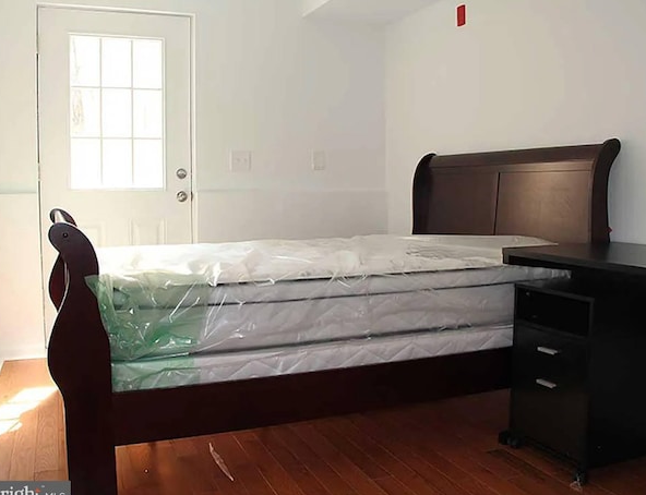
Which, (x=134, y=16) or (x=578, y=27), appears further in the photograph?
(x=134, y=16)

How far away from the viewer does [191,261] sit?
8.50 ft

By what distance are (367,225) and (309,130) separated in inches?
28.1

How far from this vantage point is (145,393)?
210 centimetres

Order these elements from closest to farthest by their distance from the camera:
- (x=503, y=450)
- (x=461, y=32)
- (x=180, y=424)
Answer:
(x=180, y=424)
(x=503, y=450)
(x=461, y=32)

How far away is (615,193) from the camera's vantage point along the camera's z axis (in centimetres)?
288

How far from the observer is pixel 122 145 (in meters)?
4.17

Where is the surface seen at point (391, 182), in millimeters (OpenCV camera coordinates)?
(442, -421, 4636)

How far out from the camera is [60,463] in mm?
2553

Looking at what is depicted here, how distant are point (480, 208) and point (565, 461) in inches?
56.9

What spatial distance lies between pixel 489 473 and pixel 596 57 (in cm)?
171

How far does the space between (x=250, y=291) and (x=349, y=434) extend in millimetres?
908

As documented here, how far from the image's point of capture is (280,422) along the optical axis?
2259mm

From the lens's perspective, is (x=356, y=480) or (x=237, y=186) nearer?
(x=356, y=480)

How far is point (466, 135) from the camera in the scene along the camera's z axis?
3.78 m

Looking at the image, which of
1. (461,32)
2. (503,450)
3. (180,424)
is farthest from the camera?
(461,32)

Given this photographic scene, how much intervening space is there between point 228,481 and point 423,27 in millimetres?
2860

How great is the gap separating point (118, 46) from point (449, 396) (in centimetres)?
285

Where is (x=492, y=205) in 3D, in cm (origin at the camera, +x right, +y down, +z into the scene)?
(82, -20, 344)

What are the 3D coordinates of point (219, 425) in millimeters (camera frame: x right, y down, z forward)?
(-314, 543, 2191)

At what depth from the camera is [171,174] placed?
4.27 m

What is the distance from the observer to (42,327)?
160 inches

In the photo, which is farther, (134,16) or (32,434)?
(134,16)
